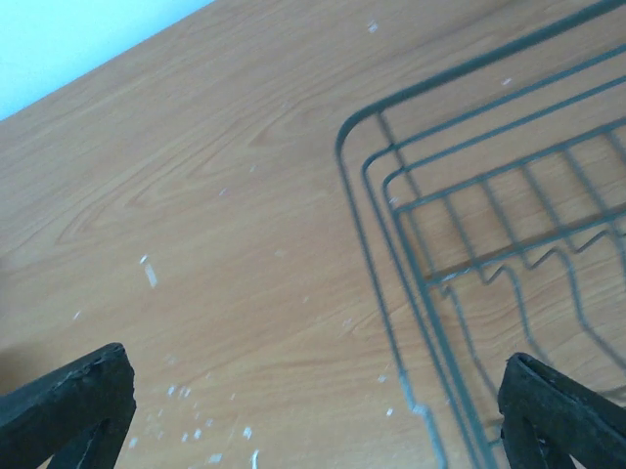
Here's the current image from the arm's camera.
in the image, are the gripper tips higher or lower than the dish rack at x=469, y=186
lower
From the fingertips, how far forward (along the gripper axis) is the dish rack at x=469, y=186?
around 20.9 centimeters
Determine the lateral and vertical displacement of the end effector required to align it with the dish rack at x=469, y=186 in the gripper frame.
11.7 centimeters right; 3.1 centimeters down
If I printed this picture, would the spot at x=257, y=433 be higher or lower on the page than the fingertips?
lower
